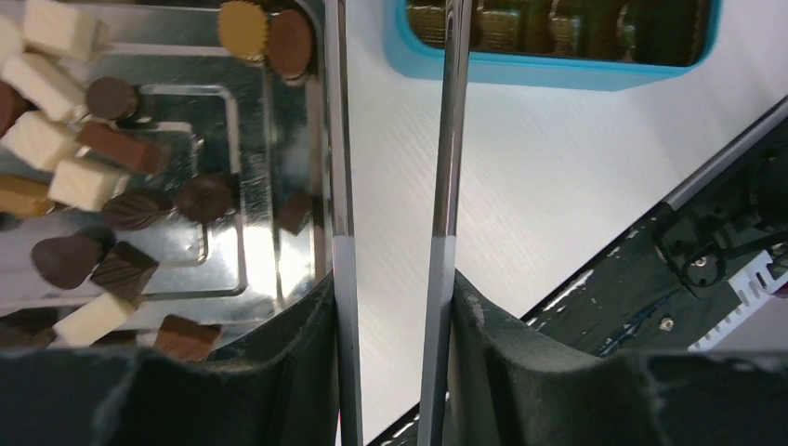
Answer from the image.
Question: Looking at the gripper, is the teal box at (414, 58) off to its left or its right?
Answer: right

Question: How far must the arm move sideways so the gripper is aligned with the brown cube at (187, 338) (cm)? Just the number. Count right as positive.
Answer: -13.0

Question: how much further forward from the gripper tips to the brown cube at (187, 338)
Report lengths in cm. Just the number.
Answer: 2.3

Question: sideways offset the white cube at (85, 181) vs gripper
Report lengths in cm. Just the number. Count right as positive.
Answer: -17.5

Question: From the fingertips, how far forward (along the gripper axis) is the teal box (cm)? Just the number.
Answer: 12.5

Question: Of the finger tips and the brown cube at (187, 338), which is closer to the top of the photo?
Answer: the finger tips

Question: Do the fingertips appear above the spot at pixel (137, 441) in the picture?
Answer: yes

